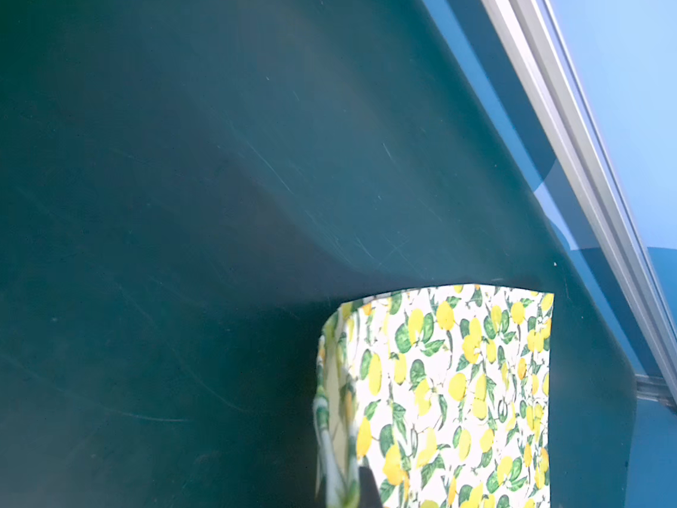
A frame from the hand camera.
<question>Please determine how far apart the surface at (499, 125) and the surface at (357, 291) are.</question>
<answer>24.3 cm</answer>
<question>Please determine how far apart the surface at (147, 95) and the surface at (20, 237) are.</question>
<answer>7.6 cm</answer>
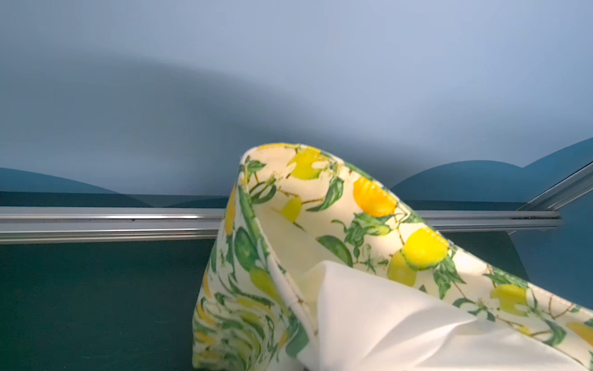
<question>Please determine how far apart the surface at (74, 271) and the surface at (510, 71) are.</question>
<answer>56.0 cm</answer>
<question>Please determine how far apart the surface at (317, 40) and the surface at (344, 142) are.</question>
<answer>14.2 cm</answer>
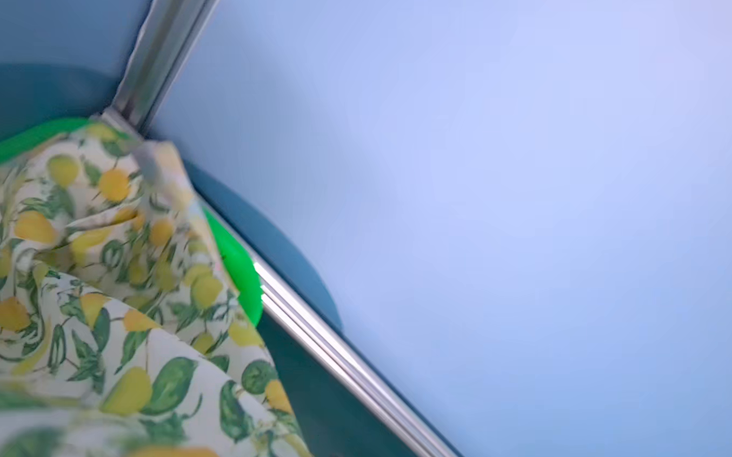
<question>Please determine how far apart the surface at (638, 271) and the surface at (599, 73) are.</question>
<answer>17.7 cm</answer>
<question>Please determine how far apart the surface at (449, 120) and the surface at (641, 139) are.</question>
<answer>13.3 cm</answer>
